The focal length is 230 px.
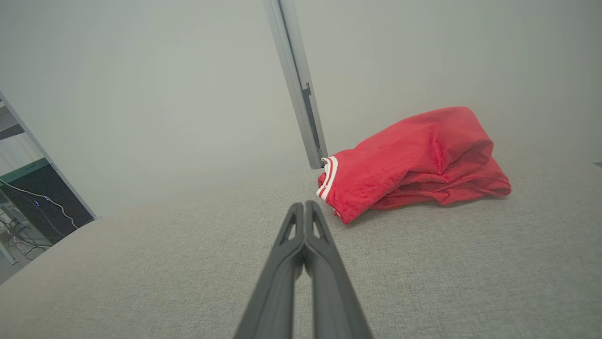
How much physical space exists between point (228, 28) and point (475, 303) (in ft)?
2.358

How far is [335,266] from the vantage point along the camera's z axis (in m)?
0.067

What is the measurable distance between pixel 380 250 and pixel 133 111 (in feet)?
2.795

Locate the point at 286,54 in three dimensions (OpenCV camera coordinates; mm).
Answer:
(-33, -303, 622)

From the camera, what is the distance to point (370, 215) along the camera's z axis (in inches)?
10.53

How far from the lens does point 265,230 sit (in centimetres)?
31.1

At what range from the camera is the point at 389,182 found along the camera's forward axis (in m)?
0.243

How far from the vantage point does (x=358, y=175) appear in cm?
26.7

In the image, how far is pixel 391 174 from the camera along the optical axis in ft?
0.803

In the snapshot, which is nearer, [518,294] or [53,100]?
[518,294]

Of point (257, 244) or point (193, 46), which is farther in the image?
point (193, 46)

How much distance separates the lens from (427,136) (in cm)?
25.8

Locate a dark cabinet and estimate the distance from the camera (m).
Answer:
(42, 201), 1.159 m

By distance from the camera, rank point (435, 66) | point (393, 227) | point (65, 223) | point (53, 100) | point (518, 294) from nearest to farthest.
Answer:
point (518, 294) < point (393, 227) < point (435, 66) < point (53, 100) < point (65, 223)

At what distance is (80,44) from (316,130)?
0.749 meters

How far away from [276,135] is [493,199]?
59.1 cm

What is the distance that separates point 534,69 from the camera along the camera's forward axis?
1.820 ft

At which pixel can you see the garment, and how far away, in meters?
[413, 162], 0.242 meters

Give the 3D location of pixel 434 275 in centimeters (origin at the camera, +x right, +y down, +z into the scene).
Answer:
(11.1, 8.8, 18.8)
